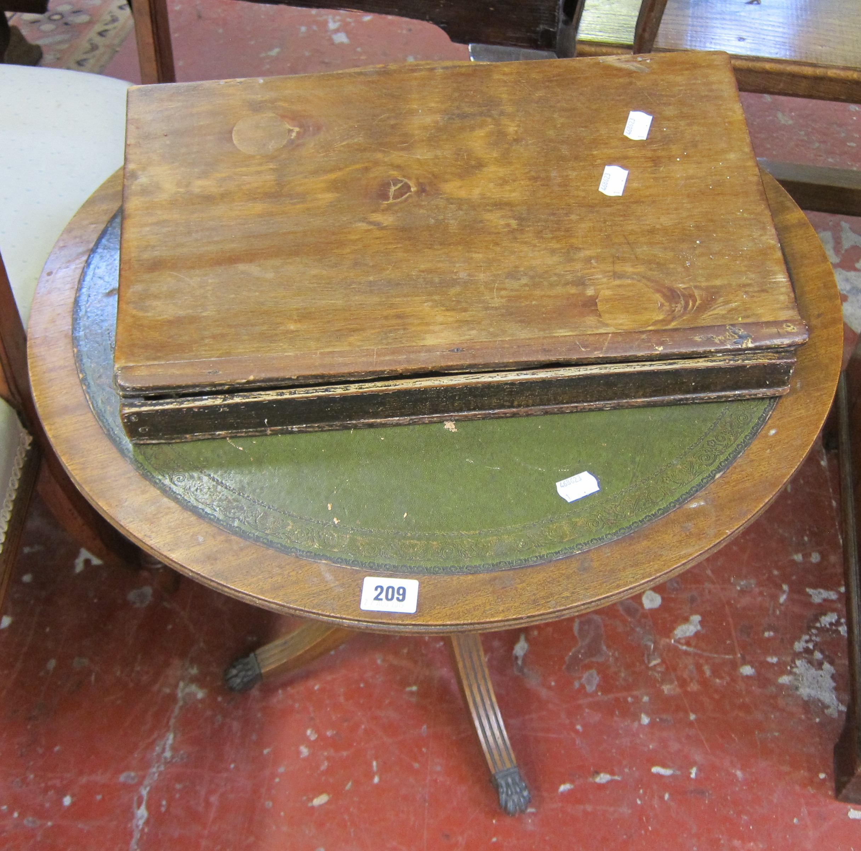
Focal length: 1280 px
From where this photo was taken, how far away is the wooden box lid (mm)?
Around 935 millimetres
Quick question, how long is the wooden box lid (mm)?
Around 466 millimetres
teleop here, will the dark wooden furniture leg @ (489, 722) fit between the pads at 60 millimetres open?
Yes
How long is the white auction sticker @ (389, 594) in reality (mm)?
Around 37 millimetres
